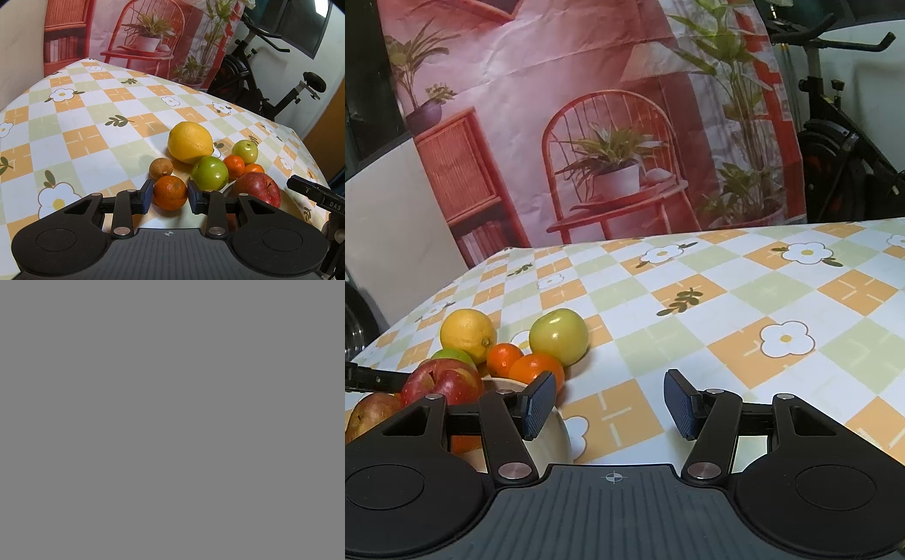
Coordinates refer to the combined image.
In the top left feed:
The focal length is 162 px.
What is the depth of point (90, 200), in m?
0.086
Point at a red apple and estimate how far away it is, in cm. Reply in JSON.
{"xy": [256, 189], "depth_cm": 15.2}
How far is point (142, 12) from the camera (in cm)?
57.9
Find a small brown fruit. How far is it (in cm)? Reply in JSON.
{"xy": [161, 168], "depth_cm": 18.5}
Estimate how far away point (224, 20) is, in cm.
85.4
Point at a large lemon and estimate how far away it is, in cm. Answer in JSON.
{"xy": [190, 142], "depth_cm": 20.2}
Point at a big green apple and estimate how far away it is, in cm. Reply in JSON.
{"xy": [209, 173], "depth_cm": 18.2}
